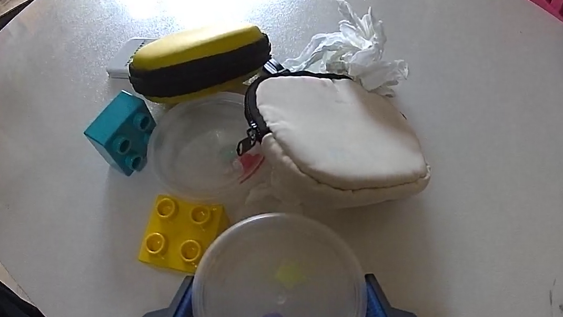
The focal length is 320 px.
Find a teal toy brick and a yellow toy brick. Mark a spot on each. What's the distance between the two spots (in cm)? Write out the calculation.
Teal toy brick: pixel (119, 133), depth ≈ 14.3 cm
Yellow toy brick: pixel (182, 238), depth ≈ 12.9 cm
Difference in the image plane ≈ 6.2 cm
Depth difference = 14.3 − 12.9 = 1.4 cm
Total distance = √(difference in the image plane² + depth difference²) = √(6.2² + 1.4²) = 6.4 cm
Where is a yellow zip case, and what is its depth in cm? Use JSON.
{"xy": [198, 62], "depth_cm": 13.2}
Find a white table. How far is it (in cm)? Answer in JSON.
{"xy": [461, 230], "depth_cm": 14.8}
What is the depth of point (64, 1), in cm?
27.3
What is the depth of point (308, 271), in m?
0.114
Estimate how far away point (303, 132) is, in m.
0.125
